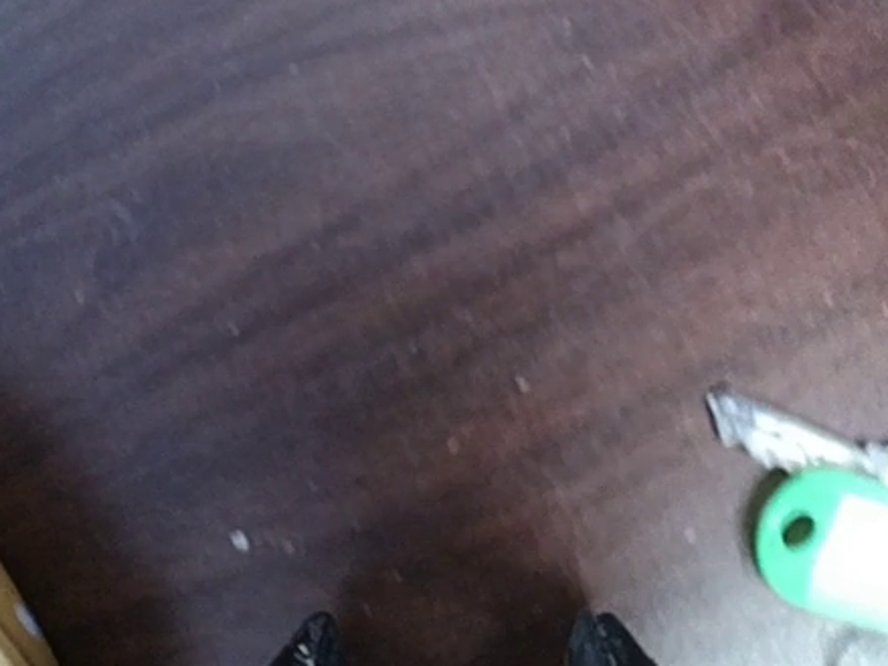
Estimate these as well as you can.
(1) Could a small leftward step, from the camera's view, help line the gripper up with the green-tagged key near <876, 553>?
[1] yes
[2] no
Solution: 2
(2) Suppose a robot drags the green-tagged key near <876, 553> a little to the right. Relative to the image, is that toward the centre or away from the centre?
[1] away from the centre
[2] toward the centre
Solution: 1
